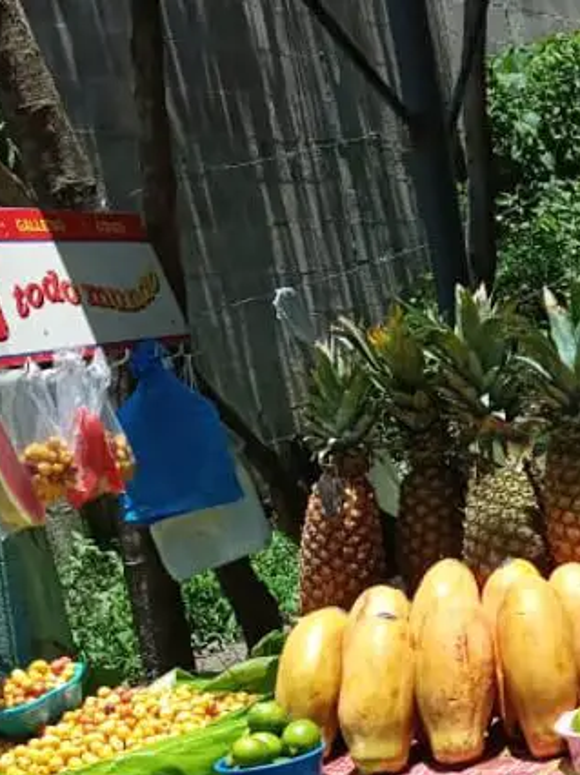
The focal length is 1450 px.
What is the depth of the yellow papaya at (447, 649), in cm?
249.8
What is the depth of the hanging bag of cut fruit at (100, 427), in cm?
310.0
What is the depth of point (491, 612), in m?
2.617
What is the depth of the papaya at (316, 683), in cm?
264.8
